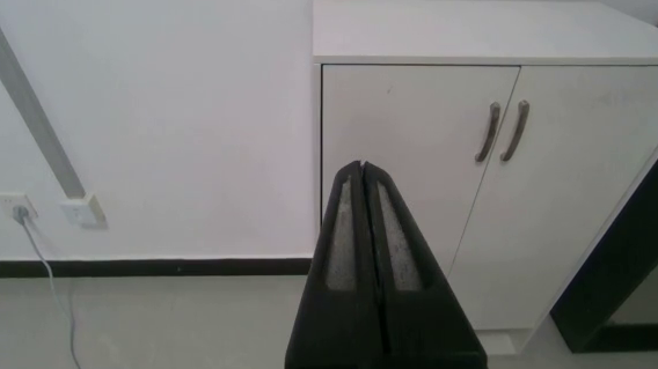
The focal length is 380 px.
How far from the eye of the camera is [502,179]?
0.567m

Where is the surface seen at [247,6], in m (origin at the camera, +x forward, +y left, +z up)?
(0.660, 0.142, 0.309)

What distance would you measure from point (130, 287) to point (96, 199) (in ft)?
0.965

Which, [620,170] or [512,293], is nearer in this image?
[620,170]

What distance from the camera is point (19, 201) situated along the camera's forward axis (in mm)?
908

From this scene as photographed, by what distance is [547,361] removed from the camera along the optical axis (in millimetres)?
952

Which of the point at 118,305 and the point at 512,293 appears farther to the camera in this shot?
the point at 118,305

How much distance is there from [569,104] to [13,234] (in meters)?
1.254

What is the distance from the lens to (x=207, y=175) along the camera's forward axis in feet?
2.874

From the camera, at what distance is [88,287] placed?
105.5 centimetres

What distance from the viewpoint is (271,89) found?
75.0cm

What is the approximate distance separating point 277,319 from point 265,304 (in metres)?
0.055

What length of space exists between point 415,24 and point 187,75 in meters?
0.440

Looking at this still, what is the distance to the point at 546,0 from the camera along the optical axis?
675mm

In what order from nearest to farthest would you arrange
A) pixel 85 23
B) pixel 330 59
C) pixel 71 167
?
pixel 330 59
pixel 85 23
pixel 71 167

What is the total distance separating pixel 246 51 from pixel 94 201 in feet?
1.764

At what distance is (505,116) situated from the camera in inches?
19.58

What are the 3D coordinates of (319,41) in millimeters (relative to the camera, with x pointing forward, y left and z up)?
(463, 12, 175)

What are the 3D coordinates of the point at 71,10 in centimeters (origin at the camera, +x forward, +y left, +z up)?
(65.2, 44.2, 29.8)

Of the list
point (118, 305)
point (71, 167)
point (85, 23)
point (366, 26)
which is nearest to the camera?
point (366, 26)

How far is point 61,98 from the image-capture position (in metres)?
0.746

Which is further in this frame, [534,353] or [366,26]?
[534,353]

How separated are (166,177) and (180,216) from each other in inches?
4.92
